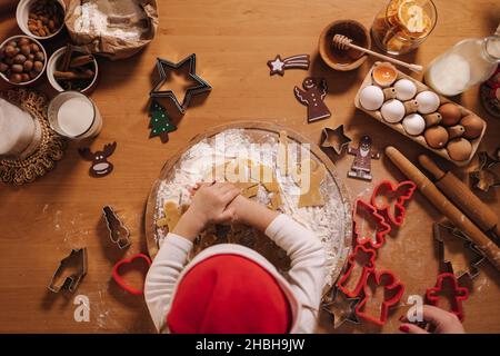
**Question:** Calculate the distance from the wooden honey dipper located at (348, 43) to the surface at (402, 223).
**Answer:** 32.9 cm

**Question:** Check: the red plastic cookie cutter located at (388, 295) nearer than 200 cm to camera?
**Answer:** Yes

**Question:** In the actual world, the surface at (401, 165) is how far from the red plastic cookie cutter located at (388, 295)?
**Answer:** 22.8 cm

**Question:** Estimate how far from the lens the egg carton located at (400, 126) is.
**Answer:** 100.6 cm

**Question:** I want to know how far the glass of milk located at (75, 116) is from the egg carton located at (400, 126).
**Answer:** 56.3 cm

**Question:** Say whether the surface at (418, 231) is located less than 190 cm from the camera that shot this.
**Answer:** Yes

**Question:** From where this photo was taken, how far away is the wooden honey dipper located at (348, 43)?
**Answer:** 101.3 cm

